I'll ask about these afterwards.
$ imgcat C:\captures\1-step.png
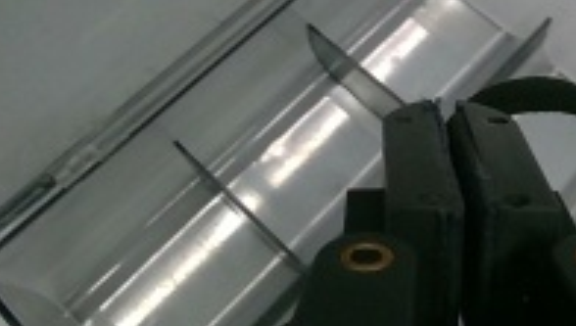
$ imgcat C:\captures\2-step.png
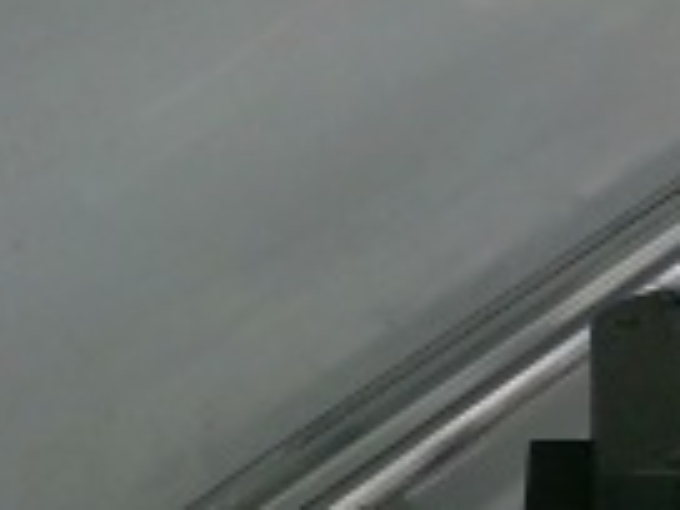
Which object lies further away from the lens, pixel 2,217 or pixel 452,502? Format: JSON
{"result": "pixel 2,217"}
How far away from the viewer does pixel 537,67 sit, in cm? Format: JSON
{"result_cm": 16.7}
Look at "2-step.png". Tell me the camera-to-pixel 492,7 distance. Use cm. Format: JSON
{"result_cm": 17.5}
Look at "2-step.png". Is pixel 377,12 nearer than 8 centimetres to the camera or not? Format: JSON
{"result": false}
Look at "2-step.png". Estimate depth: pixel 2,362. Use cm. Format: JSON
{"result_cm": 15.7}
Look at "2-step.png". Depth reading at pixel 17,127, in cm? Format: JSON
{"result_cm": 17.7}
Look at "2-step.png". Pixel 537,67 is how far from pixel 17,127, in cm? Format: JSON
{"result_cm": 7.8}
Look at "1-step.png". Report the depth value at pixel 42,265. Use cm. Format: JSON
{"result_cm": 20.6}
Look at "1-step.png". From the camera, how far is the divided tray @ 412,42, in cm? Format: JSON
{"result_cm": 23.5}
